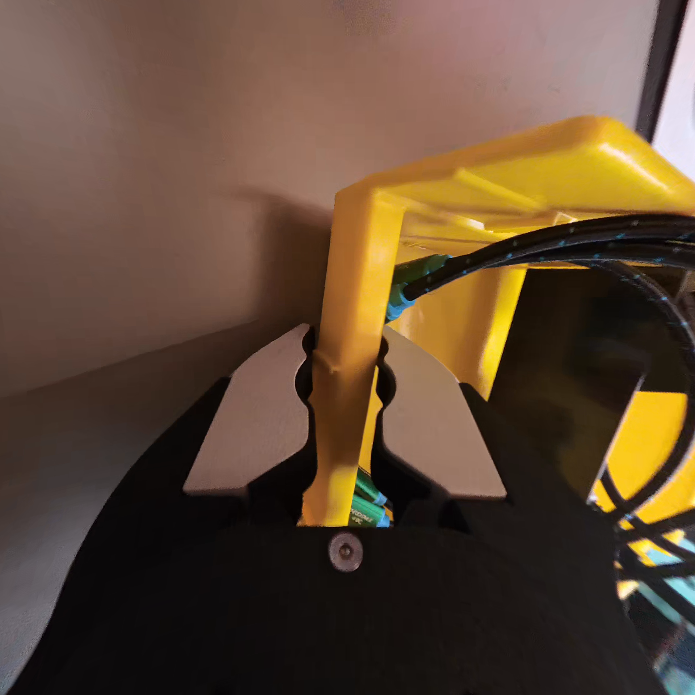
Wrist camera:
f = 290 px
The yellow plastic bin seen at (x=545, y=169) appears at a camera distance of 2 in.
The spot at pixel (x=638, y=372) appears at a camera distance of 5 in.
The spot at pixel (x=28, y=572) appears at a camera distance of 5 in.
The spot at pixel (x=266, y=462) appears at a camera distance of 3 in.
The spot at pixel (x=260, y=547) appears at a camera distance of 2 in.
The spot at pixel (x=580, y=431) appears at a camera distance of 6 in.
